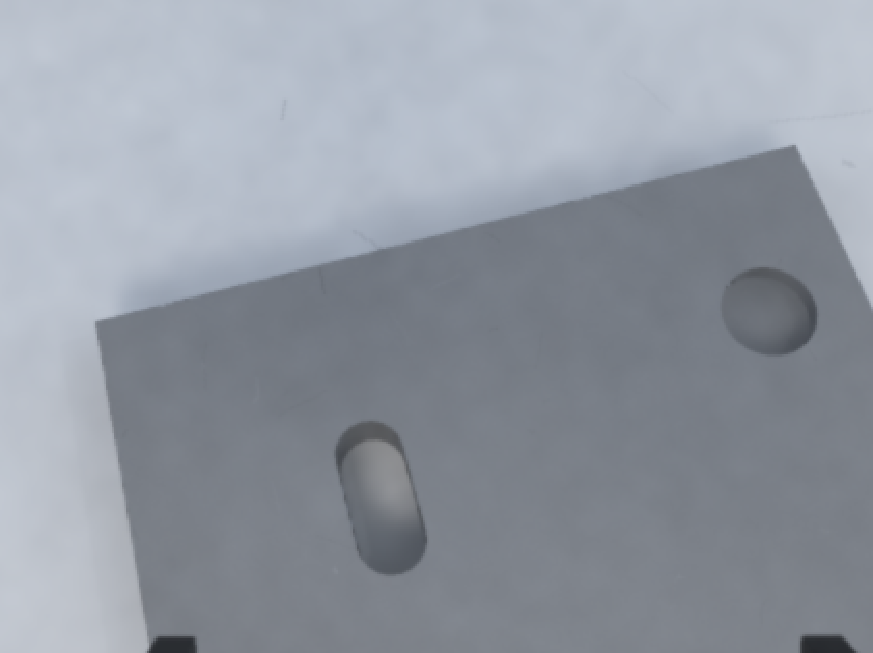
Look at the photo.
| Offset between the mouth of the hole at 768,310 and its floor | 0.005 m |
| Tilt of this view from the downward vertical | 21 degrees |
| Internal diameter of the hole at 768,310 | 0.020 m |
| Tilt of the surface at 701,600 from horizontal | 0 degrees |
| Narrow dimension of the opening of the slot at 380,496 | 0.014 m |
